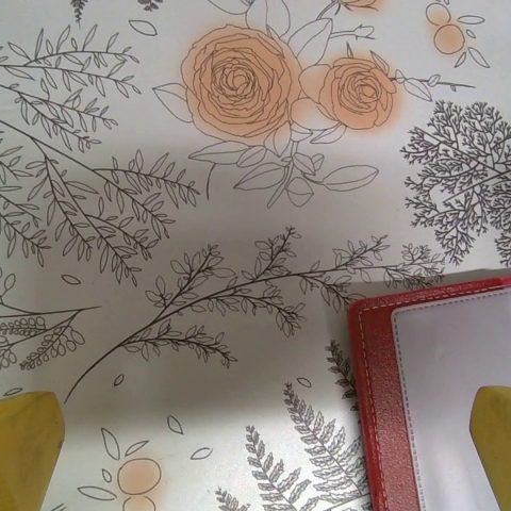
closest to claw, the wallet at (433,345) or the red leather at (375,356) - the red leather
